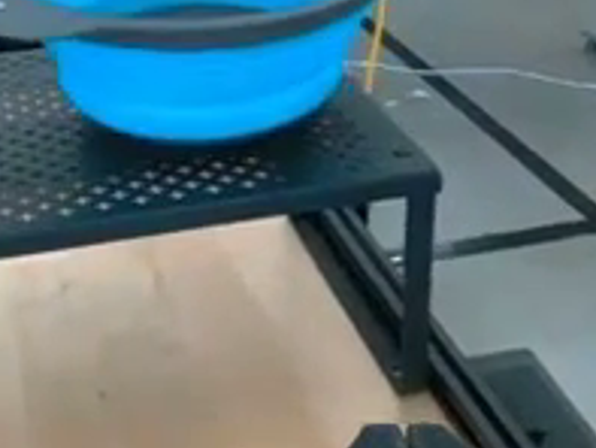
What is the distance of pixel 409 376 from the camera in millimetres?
523

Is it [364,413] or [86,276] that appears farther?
[86,276]

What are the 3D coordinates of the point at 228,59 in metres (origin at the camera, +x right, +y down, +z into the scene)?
(-0.029, -0.069, 0.421)

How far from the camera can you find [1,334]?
1.891 ft

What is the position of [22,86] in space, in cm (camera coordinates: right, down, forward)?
(-15.1, -7.5, 54.2)

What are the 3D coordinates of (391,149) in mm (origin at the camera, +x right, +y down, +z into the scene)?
(45, -35, 475)

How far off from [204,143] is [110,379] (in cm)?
15.7

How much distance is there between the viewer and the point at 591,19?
12.737 feet

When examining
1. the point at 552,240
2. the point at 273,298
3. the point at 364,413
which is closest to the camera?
the point at 364,413

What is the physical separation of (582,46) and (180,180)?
343.5cm

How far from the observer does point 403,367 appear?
52.2cm

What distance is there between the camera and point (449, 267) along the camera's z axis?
2278 mm

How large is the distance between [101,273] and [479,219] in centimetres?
193.8

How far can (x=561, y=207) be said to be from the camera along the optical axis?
252.8 centimetres

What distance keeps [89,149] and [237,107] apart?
82 millimetres

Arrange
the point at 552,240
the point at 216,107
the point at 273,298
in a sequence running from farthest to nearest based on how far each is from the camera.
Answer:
the point at 552,240
the point at 273,298
the point at 216,107

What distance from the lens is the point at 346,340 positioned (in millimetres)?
573

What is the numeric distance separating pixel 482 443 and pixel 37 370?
0.816ft

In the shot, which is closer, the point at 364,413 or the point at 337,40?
the point at 337,40

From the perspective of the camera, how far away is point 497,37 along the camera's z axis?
370.7 cm

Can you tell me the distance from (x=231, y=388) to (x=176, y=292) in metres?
0.106

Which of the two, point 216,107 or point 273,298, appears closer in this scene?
point 216,107

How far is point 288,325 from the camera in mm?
586
